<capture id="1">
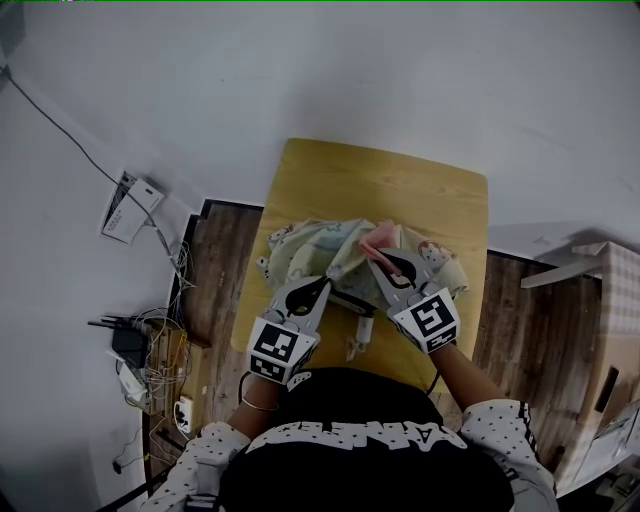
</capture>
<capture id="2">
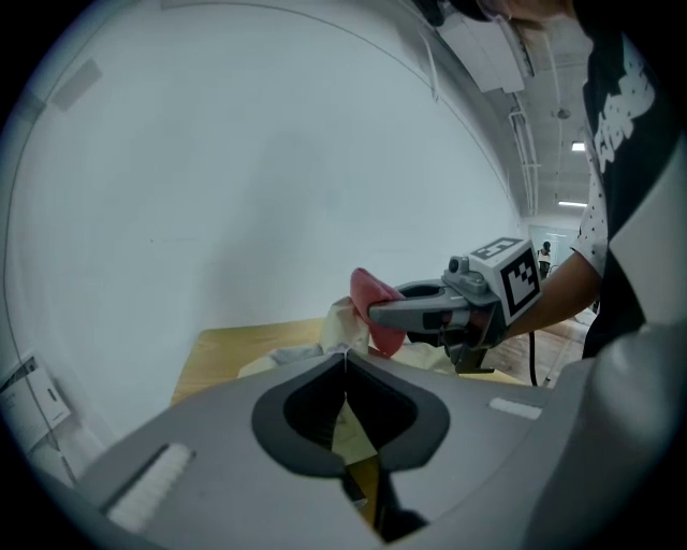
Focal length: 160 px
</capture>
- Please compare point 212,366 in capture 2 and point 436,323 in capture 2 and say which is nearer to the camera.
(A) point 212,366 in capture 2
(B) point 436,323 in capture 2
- (B)
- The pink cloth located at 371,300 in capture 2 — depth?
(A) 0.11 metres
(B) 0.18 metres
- (B)
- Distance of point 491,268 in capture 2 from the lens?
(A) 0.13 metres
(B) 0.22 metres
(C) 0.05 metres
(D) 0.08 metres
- (A)
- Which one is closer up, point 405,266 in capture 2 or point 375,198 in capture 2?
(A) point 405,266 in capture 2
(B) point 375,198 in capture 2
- (B)
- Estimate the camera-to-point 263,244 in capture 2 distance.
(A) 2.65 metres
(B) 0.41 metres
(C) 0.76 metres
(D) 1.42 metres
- (B)
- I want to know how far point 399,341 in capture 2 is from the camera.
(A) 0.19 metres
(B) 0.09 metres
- (A)
